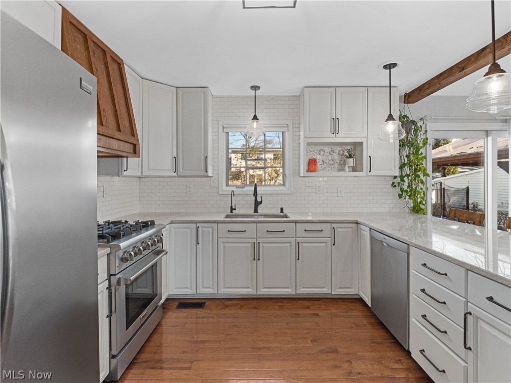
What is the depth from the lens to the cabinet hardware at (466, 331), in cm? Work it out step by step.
Opposite edges: (467, 311), (467, 350)
Physical span parallel to the image plane ≈ 20.2 cm
Apparent span = 350 - 311 = 39 px
Focal length ≈ 240 px
Distance from the camera = focal length × physical span / apparent span = 240 × 20.2 / 39 = 124.3 cm
